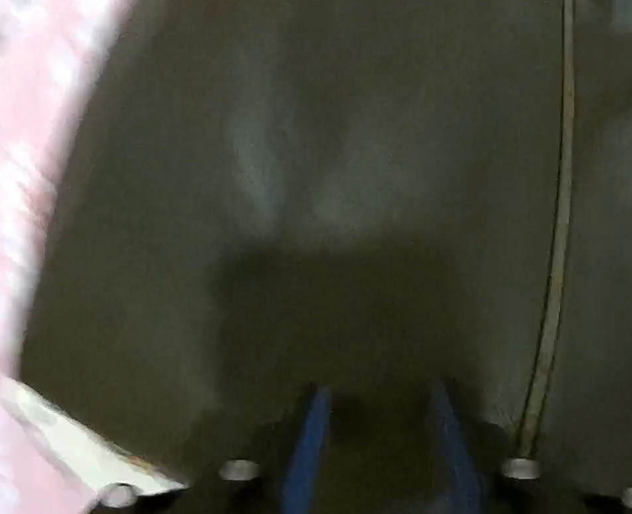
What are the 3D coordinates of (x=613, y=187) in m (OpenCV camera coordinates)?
(0.129, -0.034, 0.142)

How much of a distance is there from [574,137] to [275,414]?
0.177m

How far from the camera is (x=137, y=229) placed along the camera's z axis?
18.4 centimetres

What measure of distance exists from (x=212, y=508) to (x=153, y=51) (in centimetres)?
22.9

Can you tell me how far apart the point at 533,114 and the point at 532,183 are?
3.4cm

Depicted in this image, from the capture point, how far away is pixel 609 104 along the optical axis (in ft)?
0.478

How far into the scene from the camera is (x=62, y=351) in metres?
0.186

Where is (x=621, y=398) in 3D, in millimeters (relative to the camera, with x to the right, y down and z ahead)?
(128, 59, 127)

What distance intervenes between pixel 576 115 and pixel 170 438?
9.39 inches

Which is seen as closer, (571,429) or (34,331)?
(571,429)

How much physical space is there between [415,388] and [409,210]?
0.071m

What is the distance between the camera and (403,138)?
0.162 meters

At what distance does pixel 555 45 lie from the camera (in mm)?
155

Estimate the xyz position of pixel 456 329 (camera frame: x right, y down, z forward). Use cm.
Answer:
(5.4, 2.8, 14.9)

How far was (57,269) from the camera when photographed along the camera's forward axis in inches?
7.73

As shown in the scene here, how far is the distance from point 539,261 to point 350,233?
0.078 metres

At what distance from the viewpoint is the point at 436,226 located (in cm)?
15.6

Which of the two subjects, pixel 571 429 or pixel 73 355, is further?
pixel 73 355

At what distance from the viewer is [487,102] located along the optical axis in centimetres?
15.7

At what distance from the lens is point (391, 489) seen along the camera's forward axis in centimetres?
14.0
